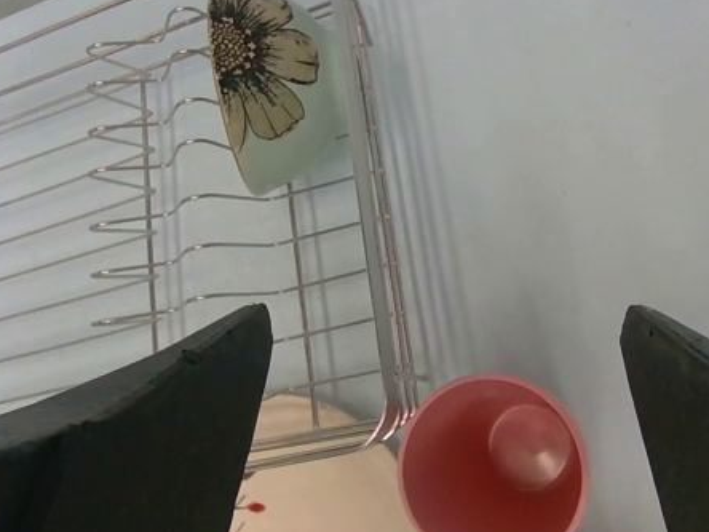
From the jaws, the pink cup at pixel 494,467 is off to the right as seen in the photo.
The side of the image the painted flower at pixel 259,55 must move toward to reach the pink cup at pixel 494,467 is the right.
Sliding the pink cup at pixel 494,467 over to the painted flower at pixel 259,55 would move it in the image in this vertical direction: up.
